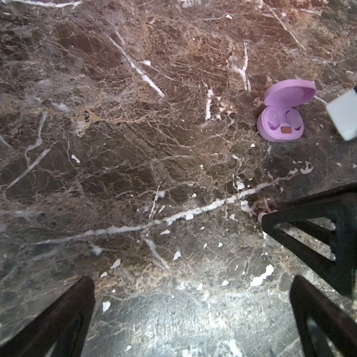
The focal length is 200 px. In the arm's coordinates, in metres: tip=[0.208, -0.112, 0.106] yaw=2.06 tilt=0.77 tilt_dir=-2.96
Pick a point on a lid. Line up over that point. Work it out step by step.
Lid: at (290, 92)
Spot straight below the gripper: (158, 259)
Offset right in the image ≈ 0.132 m
Offset up in the image ≈ 0.159 m
Image right, in the arm's axes = (cos(yaw), sin(yaw)) = (cos(2.06), sin(2.06)) = (-0.470, 0.883)
Image up, in the arm's axes = (-sin(yaw), cos(yaw)) = (-0.883, -0.470)
Move = offset right * image right + offset up * image up = 0.132 * (-0.470, 0.883) + 0.159 * (-0.883, -0.470) = (-0.202, 0.042) m
Target = tip + move = (0.208, -0.112) + (-0.202, 0.042) = (0.006, -0.070) m
Length of the move = sqrt((-0.202)^2 + 0.042^2) = 0.206 m
Lined up already (within 0.02 m)? 0.206 >= 0.02, so no
